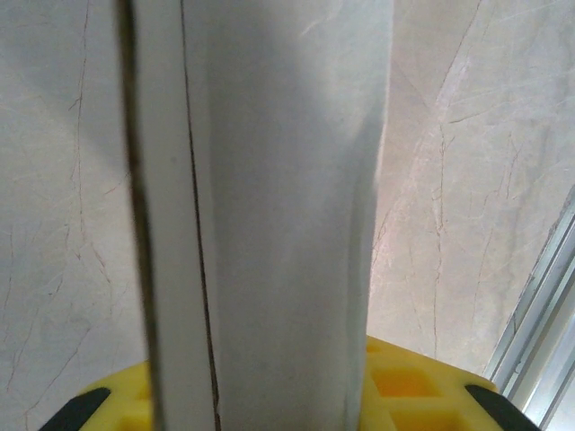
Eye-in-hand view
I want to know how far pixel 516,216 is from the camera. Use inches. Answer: Pixel 516,216 sits about 7.5 inches away.
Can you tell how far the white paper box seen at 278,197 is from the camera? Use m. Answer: Depth: 0.057 meters.
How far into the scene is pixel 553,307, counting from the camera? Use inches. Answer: Approximately 8.0 inches.
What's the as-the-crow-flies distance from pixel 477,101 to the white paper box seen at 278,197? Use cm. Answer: ~16.8 centimeters
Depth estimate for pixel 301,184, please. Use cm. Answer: I'd say 5.8 centimeters.
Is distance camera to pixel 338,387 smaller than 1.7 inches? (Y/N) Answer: N
